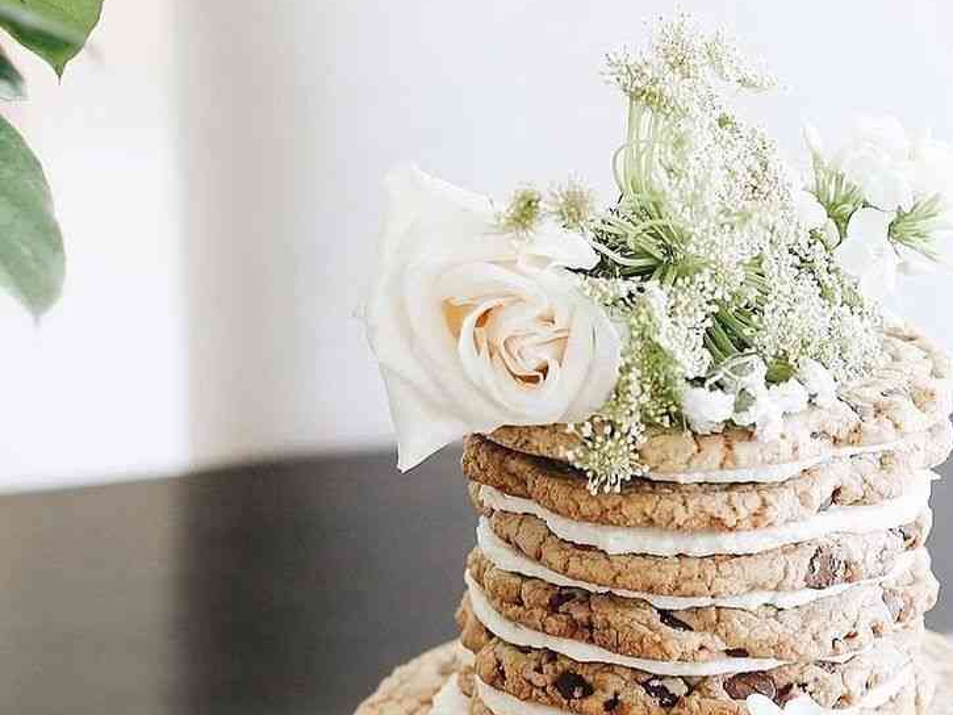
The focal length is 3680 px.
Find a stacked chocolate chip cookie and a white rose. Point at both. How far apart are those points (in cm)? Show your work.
Stacked chocolate chip cookie: pixel (627, 713), depth ≈ 105.0 cm
White rose: pixel (481, 321), depth ≈ 101.5 cm
Difference across the image ≈ 11.6 cm
Depth difference = 105.0 - 101.5 = 3.5 cm
Distance = √(difference across the image² + depth difference²) = √(11.6² + 3.5²) = 12.1 cm
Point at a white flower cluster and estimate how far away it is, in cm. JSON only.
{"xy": [664, 272], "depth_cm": 102.5}
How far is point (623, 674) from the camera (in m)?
1.048
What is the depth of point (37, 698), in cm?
146.5
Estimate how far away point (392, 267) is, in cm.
101.9
